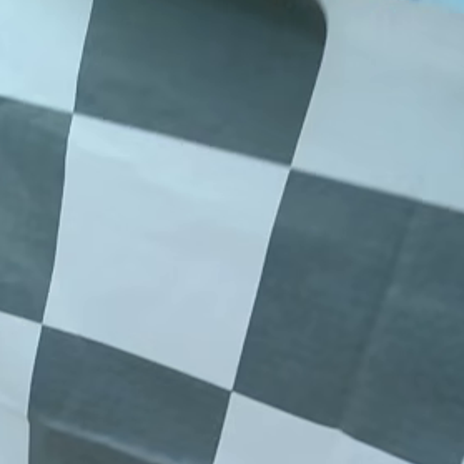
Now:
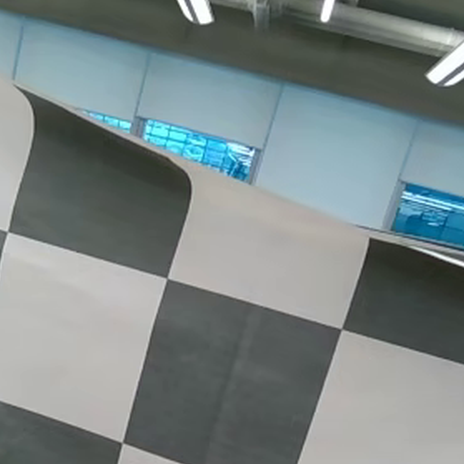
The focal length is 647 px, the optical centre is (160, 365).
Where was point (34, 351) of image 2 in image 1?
[115, 273]
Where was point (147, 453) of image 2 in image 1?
[263, 405]
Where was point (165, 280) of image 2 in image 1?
[287, 169]
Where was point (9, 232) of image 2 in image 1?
[74, 113]
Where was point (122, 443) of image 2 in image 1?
[231, 391]
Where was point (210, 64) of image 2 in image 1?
out of view
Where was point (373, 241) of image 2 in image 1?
out of view
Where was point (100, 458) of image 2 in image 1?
[203, 408]
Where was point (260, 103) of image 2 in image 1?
out of view
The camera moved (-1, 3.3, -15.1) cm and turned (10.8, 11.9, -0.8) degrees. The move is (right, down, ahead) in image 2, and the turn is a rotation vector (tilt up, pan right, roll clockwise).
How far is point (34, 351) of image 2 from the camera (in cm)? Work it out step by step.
Match in image 1: (115, 273)
Lens distortion: small
Without the rotation = (115, 273) rotated by (-10.8, -11.9, 0.8) degrees = (-23, 393)
Disparity in x = -23 − 34 = -57 px
Pixels from centre = -23 − 160 = -183 px
Depth = (focal length × move right − pixels from centre × move ahead) / disparity = (647 × (-1) − (-183) × (-15.1)) / (-57) = (-647 − 2763.3) / (-57) = -3410.3 / (-57) = 59.8 cm
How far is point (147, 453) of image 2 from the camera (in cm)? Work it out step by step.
Match in image 1: (263, 405)
Lens distortion: small
Without the rotation = (263, 405) rotated by (-10.8, -11.9, 0.8) degrees = (127, 530)
Disparity in y = 530 − 453 = 77 px
Pixels from centre = 530 − 365 = 165 px
Depth = (focal length × move down − pixels from centre × move ahead) / disparity = (647 × 3.3 − 165 × (-15.1)) / 77 = (2135.1 − (-2491.5)) / 77 = 4626.6 / 77 = 60.1 cm
